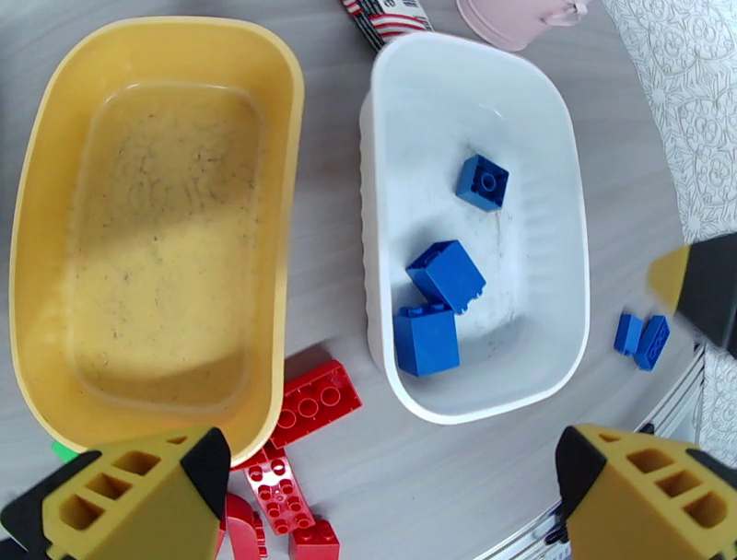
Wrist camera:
Estimate how far the yellow tray near (x=285, y=185) lies from the spot at (x=342, y=175) in the physical scene. Answer in a sentence.
=> The spot at (x=342, y=175) and the yellow tray near (x=285, y=185) sit about 85 mm from each other.
Estimate how far the spot at (x=623, y=102) lies from the spot at (x=78, y=282) in the physical scene. Answer in a sentence.
=> The spot at (x=78, y=282) and the spot at (x=623, y=102) sit about 609 mm from each other.
Estimate how far the spot at (x=301, y=160) lies from the spot at (x=692, y=260) in the physical scene. Answer in a sentence.
=> The spot at (x=692, y=260) and the spot at (x=301, y=160) sit about 242 mm from each other.
Estimate how far the spot at (x=344, y=49) lies from the spot at (x=213, y=217) in the physical scene. Answer in a sentence.
=> The spot at (x=213, y=217) and the spot at (x=344, y=49) sit about 163 mm from each other.
Okay, the spot at (x=692, y=260) versus the spot at (x=623, y=102): which one's closer to the camera? Answer in a sentence.
=> In this photo, of the spot at (x=692, y=260) and the spot at (x=623, y=102), the one closer to the camera is the spot at (x=692, y=260).
Estimate the camera's range to the yellow tray near (x=285, y=185). Answer in a sentence.
=> The z-distance from the camera to the yellow tray near (x=285, y=185) is 183 mm.
